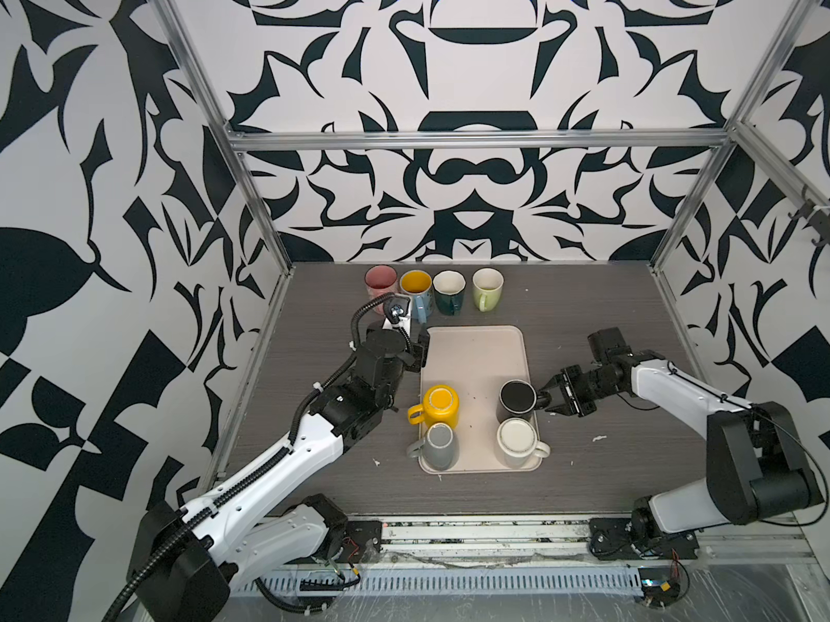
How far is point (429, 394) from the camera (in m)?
0.847
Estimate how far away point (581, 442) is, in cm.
88.0
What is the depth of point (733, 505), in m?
0.455
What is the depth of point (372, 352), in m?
0.550
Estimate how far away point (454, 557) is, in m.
0.750
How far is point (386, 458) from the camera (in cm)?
85.8
